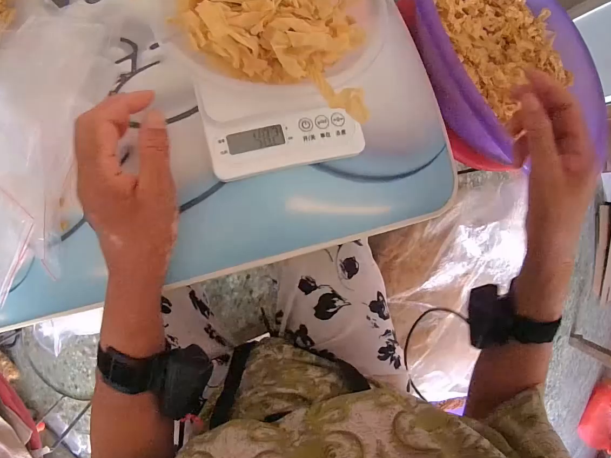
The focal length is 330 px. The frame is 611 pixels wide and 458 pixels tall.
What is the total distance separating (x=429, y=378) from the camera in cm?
49.0

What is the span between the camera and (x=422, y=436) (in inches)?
8.22

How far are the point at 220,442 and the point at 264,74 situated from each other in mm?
283

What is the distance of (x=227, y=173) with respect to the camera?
0.26m

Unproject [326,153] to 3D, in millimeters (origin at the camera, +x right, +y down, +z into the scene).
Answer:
(20, -66, 284)

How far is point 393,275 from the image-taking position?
1.602 feet

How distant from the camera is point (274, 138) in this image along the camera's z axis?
27.6cm

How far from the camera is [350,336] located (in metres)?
0.37

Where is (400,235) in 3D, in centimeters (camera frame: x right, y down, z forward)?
(14.2, 0.7, 48.2)

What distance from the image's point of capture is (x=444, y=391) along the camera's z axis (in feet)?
1.60

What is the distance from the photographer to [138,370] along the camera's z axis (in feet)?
0.72

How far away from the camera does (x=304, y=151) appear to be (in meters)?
0.28

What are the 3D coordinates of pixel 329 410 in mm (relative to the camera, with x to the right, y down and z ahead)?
(26, 154, 256)
